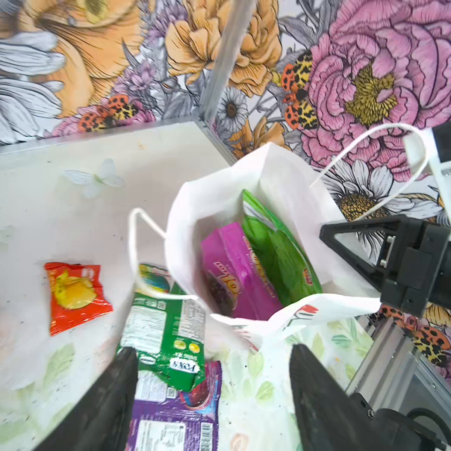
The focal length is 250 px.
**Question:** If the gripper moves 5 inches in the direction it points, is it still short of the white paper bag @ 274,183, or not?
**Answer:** yep

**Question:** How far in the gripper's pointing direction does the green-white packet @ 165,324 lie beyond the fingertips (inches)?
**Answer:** 8.6 inches

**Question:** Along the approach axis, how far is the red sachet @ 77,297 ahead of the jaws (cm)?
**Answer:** 22.7 centimetres

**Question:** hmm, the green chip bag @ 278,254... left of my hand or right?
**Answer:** right

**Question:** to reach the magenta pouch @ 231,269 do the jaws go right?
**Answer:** yep

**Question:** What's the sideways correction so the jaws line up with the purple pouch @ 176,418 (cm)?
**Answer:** 5.3 centimetres to the left

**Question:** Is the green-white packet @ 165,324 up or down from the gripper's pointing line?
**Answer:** down

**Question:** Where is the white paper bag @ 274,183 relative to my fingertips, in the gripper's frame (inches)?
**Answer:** 3.0 inches to the right, 0.9 inches down, 10.1 inches forward

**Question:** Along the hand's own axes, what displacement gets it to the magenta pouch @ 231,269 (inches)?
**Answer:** 0.7 inches to the right, 4.6 inches down, 8.0 inches forward

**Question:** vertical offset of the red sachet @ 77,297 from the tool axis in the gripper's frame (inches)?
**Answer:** 7.2 inches down

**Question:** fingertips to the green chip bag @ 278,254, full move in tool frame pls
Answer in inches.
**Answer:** 3.4 inches to the right, 4.5 inches down, 9.2 inches forward

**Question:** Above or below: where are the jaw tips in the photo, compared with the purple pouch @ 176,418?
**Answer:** above

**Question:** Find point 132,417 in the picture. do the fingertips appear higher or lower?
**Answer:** higher

